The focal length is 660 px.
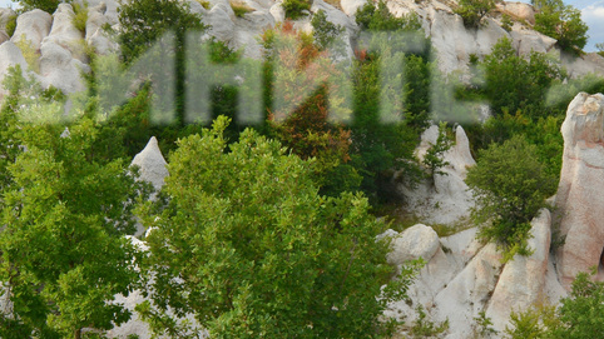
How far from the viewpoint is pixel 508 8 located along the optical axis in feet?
234

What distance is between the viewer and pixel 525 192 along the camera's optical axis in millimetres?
27783

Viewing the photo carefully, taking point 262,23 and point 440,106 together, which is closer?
point 440,106

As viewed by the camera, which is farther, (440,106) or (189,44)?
(440,106)

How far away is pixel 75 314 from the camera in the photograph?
28.8 ft

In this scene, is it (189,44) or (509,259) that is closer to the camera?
(509,259)

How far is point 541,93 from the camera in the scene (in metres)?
50.5

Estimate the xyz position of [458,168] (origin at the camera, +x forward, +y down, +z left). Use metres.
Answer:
(37.91, -0.09, -9.19)

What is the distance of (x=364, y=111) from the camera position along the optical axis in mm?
32942

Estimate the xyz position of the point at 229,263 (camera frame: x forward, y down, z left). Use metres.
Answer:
(8.39, 1.18, 0.87)

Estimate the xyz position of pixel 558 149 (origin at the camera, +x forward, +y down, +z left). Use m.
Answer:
(39.21, -1.29, -15.88)

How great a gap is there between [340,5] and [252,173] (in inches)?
2119

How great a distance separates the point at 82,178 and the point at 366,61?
35.3 meters

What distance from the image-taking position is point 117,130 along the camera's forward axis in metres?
24.0

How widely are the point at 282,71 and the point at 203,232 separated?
73.7 ft

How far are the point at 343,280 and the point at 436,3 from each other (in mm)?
58238

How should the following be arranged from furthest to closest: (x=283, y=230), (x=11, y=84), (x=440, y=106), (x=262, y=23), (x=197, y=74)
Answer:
(x=262, y=23) > (x=440, y=106) > (x=197, y=74) > (x=11, y=84) > (x=283, y=230)

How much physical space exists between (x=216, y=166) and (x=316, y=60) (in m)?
22.0

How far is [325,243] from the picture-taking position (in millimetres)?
9334

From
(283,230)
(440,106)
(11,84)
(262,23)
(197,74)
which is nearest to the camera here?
(283,230)

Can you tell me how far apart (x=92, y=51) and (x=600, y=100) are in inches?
1145

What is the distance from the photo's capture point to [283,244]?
8692 mm

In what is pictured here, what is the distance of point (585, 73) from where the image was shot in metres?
61.3
